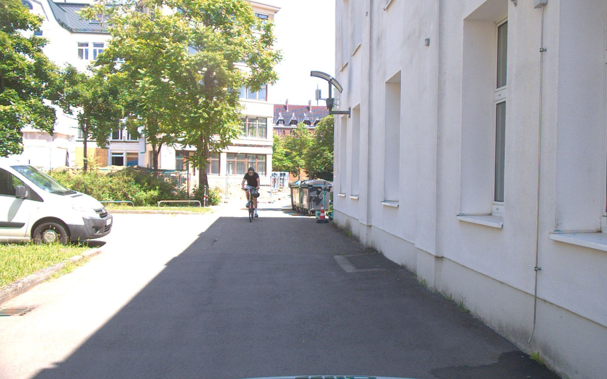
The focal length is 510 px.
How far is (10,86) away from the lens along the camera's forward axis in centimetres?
2750

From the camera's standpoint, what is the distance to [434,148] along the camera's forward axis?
22.5ft

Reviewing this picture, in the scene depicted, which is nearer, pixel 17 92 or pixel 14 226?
pixel 14 226

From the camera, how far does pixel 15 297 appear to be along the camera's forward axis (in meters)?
6.71

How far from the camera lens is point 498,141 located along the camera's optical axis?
6.08 m

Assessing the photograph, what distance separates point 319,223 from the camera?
1741 cm

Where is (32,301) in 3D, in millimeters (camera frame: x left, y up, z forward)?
(3562, -1420, 6580)

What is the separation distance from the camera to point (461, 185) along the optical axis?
6235mm

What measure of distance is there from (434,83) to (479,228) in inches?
85.0

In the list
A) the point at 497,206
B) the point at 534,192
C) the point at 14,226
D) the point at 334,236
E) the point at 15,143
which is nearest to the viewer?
the point at 534,192

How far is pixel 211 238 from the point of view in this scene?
12894 mm

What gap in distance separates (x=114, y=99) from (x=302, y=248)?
67.8 feet

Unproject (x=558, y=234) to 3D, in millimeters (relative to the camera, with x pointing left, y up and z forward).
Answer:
(-1988, -363, 4058)

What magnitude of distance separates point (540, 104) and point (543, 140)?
0.35m

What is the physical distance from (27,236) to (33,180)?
1100 mm

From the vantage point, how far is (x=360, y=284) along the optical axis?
735 cm

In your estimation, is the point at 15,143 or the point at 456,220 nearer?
the point at 456,220

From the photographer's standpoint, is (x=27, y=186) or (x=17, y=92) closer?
(x=27, y=186)

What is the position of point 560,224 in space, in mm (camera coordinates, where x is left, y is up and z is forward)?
(-2046, -292, 4150)

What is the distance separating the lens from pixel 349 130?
46.7 ft

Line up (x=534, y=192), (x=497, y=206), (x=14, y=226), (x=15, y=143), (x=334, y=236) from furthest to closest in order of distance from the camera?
(x=15, y=143), (x=334, y=236), (x=14, y=226), (x=497, y=206), (x=534, y=192)

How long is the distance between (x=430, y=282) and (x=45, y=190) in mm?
8000

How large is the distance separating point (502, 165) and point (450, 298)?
168 centimetres
